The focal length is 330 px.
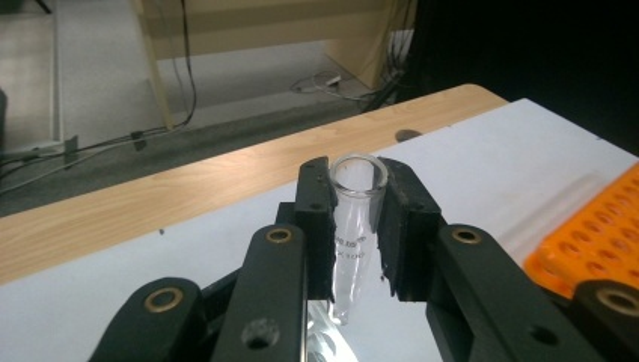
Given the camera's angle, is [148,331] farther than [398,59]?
No

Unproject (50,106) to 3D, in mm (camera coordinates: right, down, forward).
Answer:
(-1332, -370, 1607)

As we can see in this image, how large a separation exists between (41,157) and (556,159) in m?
1.72

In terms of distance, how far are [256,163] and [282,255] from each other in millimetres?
354

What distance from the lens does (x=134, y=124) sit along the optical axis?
5.107ft

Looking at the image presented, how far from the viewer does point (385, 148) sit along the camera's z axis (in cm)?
42.4

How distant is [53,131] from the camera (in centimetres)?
146.9

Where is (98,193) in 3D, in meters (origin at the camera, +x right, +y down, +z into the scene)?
(-0.240, 0.014, 0.353)

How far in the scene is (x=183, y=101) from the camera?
170.9 cm

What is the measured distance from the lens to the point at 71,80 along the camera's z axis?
1.80 m

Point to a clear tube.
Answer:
(354, 227)

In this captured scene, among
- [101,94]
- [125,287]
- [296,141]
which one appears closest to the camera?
[125,287]

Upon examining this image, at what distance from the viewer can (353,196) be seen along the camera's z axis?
0.09 meters

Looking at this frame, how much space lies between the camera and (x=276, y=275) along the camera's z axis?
0.199 feet

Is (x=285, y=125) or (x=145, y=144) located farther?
(x=285, y=125)

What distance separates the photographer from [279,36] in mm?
1495

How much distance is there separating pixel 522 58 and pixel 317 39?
2.950 ft

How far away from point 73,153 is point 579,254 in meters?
1.69
